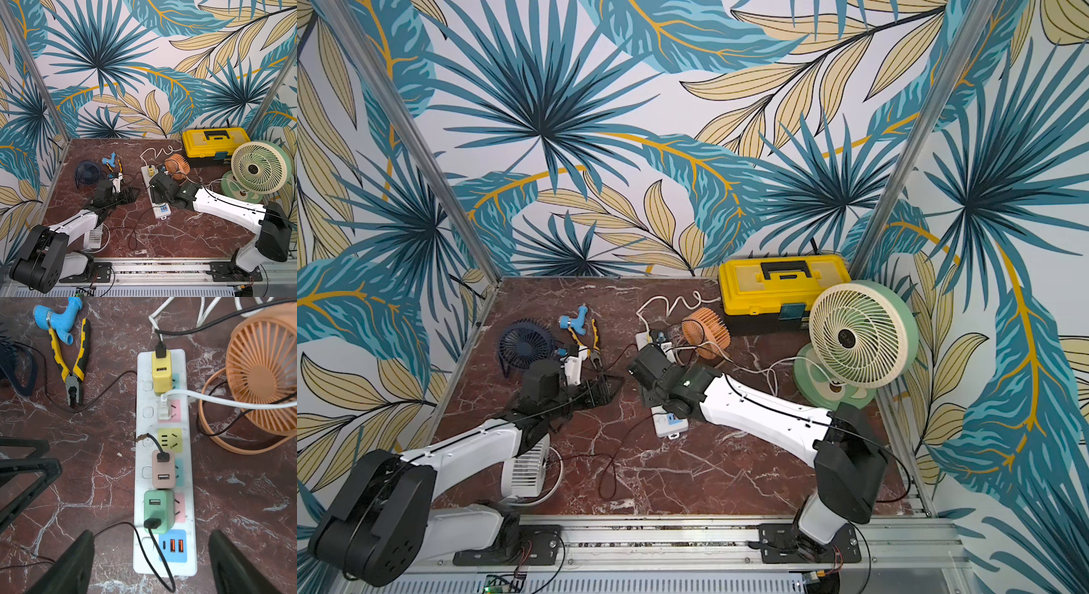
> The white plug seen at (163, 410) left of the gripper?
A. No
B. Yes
A
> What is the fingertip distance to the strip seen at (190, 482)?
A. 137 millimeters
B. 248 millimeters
A
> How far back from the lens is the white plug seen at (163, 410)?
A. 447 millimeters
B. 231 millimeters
B
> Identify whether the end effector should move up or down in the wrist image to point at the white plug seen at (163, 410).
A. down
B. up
B
